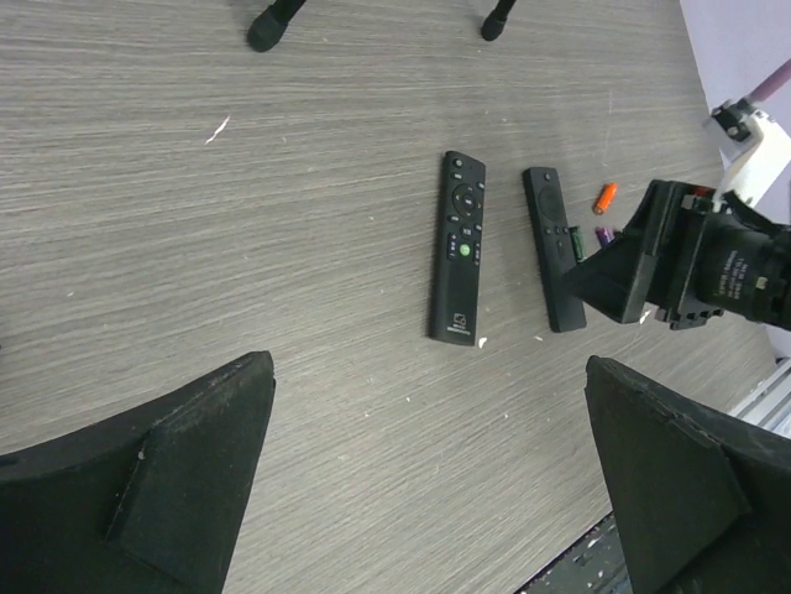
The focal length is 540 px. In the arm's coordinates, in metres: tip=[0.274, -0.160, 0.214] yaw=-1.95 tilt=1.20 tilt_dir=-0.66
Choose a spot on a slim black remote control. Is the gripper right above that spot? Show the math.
Slim black remote control: pixel (566, 316)
Spot straight below the gripper: (228, 397)
Offset right in the picture ~ 0.282 m
Offset up in the picture ~ 0.079 m
Picture right, in the arm's axes = (cos(yaw), sin(yaw)) = (cos(-1.95), sin(-1.95)) = (-0.370, -0.929)
Picture up, in the arm's axes = (-sin(yaw), cos(yaw)) = (0.929, -0.370)
Move = offset right * picture right + offset up * picture up = 0.282 * (-0.370, -0.929) + 0.079 * (0.929, -0.370) = (-0.031, -0.291) m
Target = tip + move = (0.274, -0.160) + (-0.031, -0.291) = (0.243, -0.451) m
Length of the move = sqrt((-0.031)**2 + (-0.291)**2) = 0.293 m
Lined up (within 0.02 m)? 0.293 >= 0.02, so no
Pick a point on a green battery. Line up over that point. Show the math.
Green battery: pixel (574, 229)
Spot straight below the gripper: (228, 397)
Offset right in the picture ~ 0.304 m
Offset up in the picture ~ 0.167 m
Picture right, in the arm's axes = (cos(yaw), sin(yaw)) = (cos(-1.95), sin(-1.95)) = (-0.370, -0.929)
Picture up, in the arm's axes = (-sin(yaw), cos(yaw)) = (0.929, -0.370)
Move = offset right * picture right + offset up * picture up = 0.304 * (-0.370, -0.929) + 0.167 * (0.929, -0.370) = (0.043, -0.344) m
Target = tip + move = (0.274, -0.160) + (0.043, -0.344) = (0.317, -0.504) m
Length of the move = sqrt(0.043**2 + (-0.344)**2) = 0.347 m
Lined up before moving (within 0.02 m)? 0.347 >= 0.02, so no
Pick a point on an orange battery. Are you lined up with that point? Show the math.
Orange battery: pixel (606, 197)
Spot straight below the gripper: (228, 397)
Offset right in the picture ~ 0.351 m
Offset up in the picture ~ 0.211 m
Picture right, in the arm's axes = (cos(yaw), sin(yaw)) = (cos(-1.95), sin(-1.95)) = (-0.370, -0.929)
Picture up, in the arm's axes = (-sin(yaw), cos(yaw)) = (0.929, -0.370)
Move = offset right * picture right + offset up * picture up = 0.351 * (-0.370, -0.929) + 0.211 * (0.929, -0.370) = (0.066, -0.404) m
Target = tip + move = (0.274, -0.160) + (0.066, -0.404) = (0.340, -0.564) m
Length of the move = sqrt(0.066**2 + (-0.404)**2) = 0.409 m
Lined up (within 0.02 m)? 0.409 >= 0.02, so no
